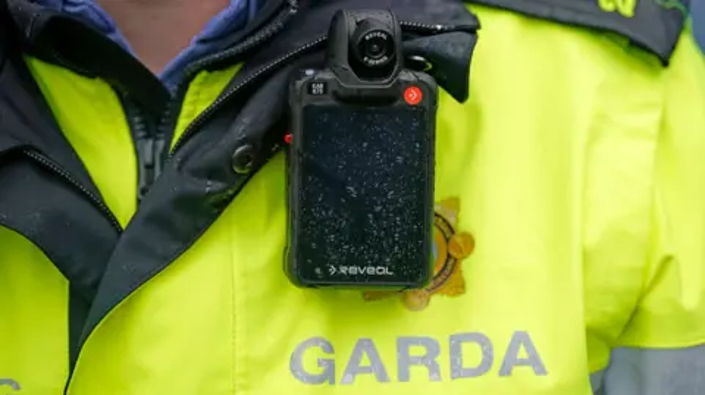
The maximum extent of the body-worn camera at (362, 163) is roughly 106 mm.
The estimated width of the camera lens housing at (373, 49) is 22 mm.
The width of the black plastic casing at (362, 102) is 55 mm.
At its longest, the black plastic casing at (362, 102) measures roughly 106 mm.
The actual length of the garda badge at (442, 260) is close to 47 mm.
